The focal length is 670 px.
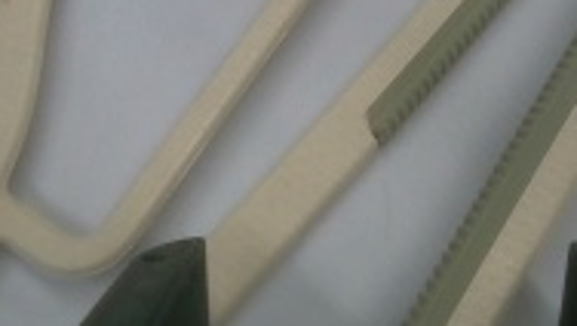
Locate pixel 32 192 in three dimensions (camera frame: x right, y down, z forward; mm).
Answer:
(-46, 5, 122)

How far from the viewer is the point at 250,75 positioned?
0.126 metres

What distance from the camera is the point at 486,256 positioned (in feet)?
0.359

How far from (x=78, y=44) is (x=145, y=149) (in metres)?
0.026

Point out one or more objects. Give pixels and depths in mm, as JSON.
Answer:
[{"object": "ribbed grey strip", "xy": [504, 198], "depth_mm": 113}]

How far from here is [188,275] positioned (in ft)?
0.275

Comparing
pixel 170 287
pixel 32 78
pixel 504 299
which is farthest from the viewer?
pixel 32 78

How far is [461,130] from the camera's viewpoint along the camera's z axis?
11.9 centimetres

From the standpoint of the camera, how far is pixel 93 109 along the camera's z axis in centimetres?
12.7

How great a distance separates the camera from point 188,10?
132 mm

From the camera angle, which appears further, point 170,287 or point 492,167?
point 492,167

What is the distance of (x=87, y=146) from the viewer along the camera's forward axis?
0.124m

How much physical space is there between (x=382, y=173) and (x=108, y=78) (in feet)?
0.177

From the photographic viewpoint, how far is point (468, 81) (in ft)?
0.400

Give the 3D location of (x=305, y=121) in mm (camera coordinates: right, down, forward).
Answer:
(3, -7, 122)

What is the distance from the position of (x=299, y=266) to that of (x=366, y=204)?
0.016m

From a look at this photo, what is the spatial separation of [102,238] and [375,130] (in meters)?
0.051

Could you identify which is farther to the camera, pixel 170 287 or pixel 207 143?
pixel 207 143
